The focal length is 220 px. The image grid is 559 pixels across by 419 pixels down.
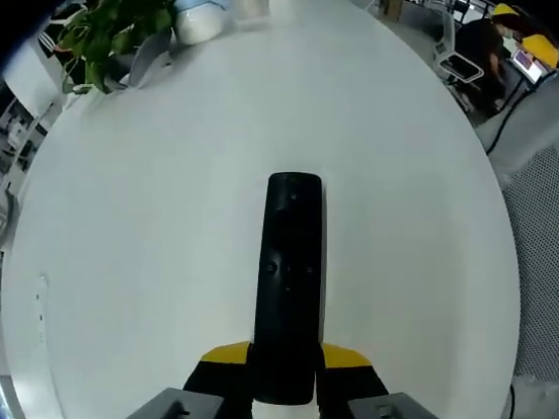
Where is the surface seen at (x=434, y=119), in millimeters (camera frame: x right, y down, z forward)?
(184, -116, 191)

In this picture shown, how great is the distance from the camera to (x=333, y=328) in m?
0.12

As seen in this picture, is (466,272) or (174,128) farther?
(174,128)

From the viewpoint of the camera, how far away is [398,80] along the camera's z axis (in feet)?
0.74

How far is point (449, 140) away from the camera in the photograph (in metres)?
0.18

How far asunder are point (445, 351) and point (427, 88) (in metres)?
0.33

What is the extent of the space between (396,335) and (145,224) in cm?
22.0

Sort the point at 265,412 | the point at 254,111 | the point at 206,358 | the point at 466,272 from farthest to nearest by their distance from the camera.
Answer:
the point at 254,111
the point at 466,272
the point at 265,412
the point at 206,358

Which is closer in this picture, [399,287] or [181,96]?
[399,287]

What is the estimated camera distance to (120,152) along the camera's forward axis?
0.687 ft

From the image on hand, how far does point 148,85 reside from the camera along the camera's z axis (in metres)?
0.28

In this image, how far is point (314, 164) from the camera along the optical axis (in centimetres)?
17.1

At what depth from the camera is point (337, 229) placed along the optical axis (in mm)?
147

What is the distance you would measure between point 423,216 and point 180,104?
0.951 feet

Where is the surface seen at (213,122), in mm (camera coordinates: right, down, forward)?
(-69, -92, 203)

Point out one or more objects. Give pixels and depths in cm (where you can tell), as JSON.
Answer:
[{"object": "potted plant", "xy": [102, 27]}, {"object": "white table", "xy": [154, 230], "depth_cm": 16.0}, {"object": "black remote control", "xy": [290, 281], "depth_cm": 11.2}]

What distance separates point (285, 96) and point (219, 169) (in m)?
0.11

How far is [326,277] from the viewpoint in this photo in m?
0.13
